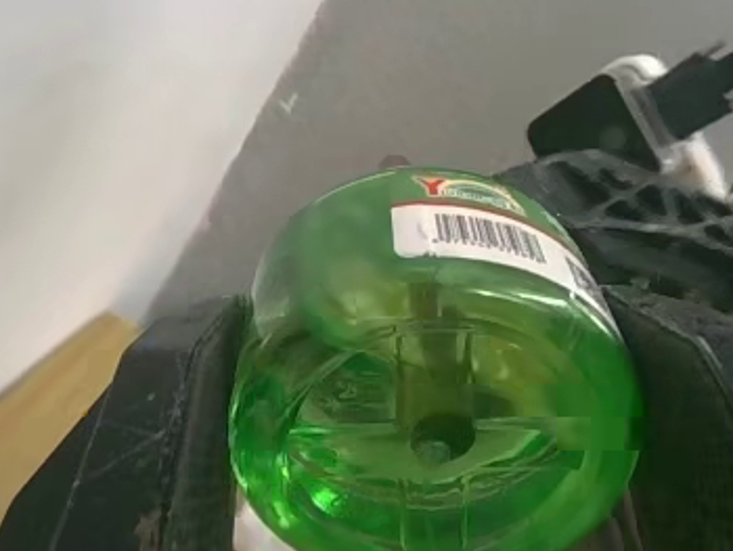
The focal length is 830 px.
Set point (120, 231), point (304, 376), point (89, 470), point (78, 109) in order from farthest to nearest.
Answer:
point (120, 231)
point (78, 109)
point (304, 376)
point (89, 470)

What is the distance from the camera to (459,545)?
0.095 meters

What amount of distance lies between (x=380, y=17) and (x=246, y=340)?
2.000 feet

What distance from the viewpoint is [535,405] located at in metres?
0.087

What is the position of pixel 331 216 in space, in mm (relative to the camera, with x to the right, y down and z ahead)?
(-4, -7, 97)

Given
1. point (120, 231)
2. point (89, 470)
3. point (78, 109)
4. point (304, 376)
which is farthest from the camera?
point (120, 231)

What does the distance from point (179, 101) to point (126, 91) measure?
0.082 m

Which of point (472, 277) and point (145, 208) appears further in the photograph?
point (145, 208)

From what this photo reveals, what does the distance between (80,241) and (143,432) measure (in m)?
0.362

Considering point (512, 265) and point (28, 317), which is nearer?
point (512, 265)

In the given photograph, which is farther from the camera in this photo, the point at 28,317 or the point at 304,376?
the point at 28,317

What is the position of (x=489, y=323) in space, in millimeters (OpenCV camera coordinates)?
(12, 5, 83)

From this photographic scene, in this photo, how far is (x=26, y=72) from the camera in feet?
0.844

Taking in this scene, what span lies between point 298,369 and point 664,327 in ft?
0.120

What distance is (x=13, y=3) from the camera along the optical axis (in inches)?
8.98

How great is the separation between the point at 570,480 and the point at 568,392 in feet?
0.036

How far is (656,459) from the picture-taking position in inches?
3.28

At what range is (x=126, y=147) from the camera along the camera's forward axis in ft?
1.295

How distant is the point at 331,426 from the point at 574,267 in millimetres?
31

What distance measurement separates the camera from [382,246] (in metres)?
0.087

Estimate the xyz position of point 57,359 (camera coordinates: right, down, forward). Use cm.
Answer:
(-17.6, 4.7, 47.0)

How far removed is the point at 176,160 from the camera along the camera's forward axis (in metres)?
0.494

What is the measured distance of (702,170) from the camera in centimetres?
23.4
